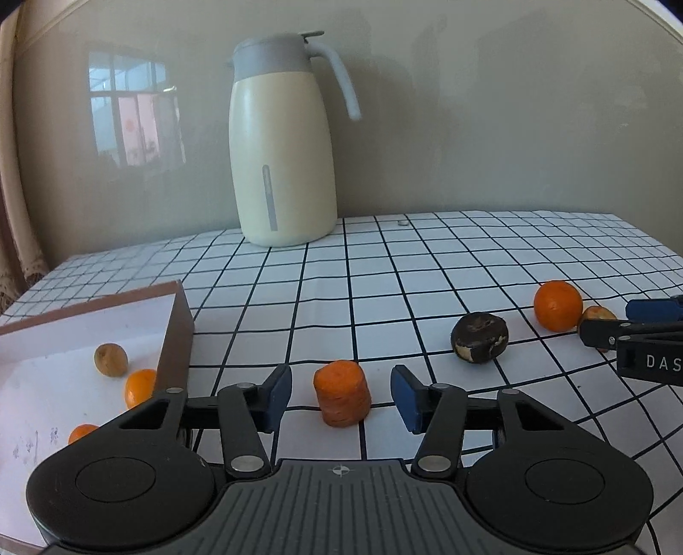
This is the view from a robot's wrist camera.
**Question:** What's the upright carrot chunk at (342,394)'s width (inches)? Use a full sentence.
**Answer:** The real width of the upright carrot chunk at (342,394) is roughly 1.1 in.

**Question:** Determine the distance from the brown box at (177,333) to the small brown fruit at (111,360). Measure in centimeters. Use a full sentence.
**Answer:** The real-world distance between the brown box at (177,333) and the small brown fruit at (111,360) is approximately 6.0 cm.

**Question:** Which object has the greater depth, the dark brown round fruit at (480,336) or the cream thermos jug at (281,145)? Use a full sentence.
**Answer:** Looking at the dark brown round fruit at (480,336) and the cream thermos jug at (281,145), the one further back is the cream thermos jug.

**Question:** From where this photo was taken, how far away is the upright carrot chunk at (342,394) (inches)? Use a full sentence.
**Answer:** The camera sees the upright carrot chunk at (342,394) at a depth of 6.1 in.

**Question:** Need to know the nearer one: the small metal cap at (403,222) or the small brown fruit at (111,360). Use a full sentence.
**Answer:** Looking at the small metal cap at (403,222) and the small brown fruit at (111,360), what sits nearer the lens is the small brown fruit.

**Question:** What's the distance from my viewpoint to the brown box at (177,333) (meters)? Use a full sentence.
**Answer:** The brown box at (177,333) is at a depth of 0.197 m.

